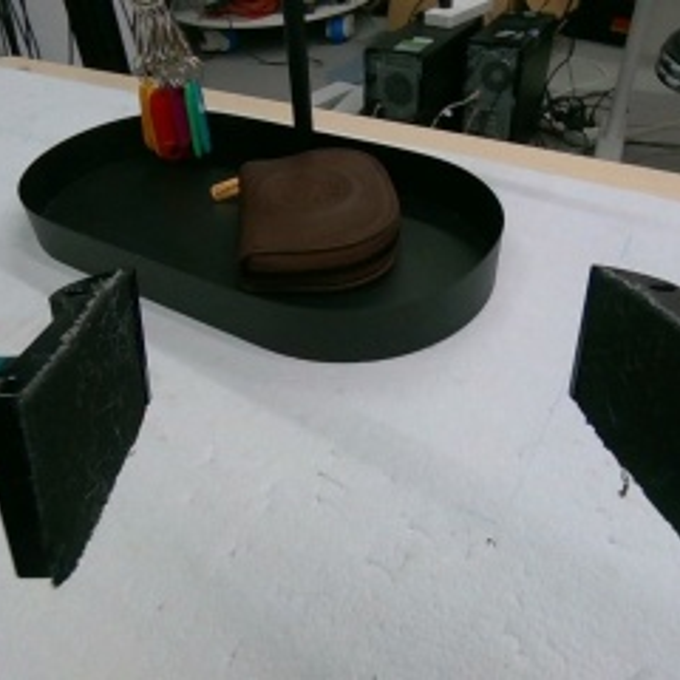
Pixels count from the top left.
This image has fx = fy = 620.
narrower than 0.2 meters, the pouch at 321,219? yes
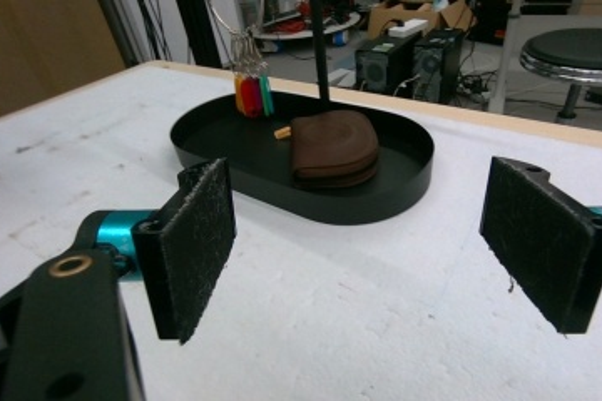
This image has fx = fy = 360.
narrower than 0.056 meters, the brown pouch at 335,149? no
